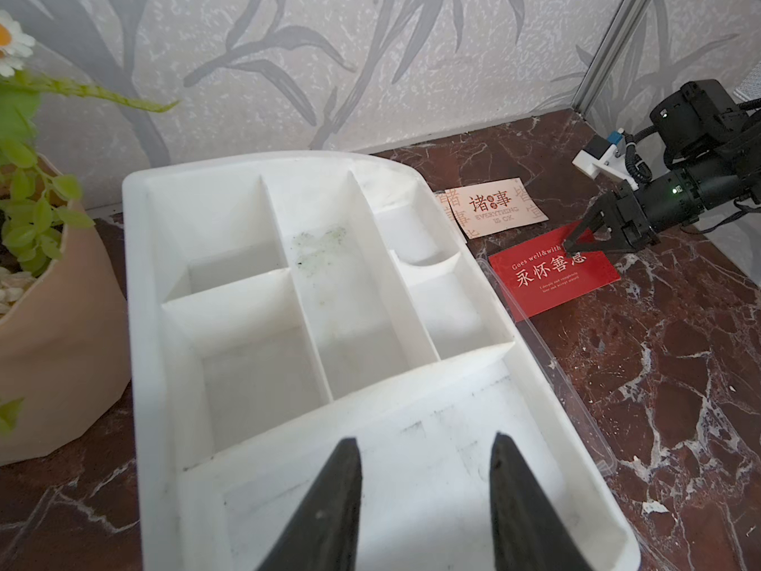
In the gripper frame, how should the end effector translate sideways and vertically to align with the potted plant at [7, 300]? 24.8 centimetres left, 4.2 centimetres down.
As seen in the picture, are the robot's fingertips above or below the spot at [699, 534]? Above.
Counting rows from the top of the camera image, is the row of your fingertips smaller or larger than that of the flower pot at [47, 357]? Larger.
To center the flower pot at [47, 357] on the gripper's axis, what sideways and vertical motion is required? 24.9 centimetres left, 8.8 centimetres down.
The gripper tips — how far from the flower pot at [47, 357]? 29.3 centimetres.
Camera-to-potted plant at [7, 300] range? 22.3 centimetres.
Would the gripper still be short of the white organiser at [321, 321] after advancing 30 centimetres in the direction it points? Nope.
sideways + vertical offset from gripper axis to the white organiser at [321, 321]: 6.0 centimetres left, 5.0 centimetres down.
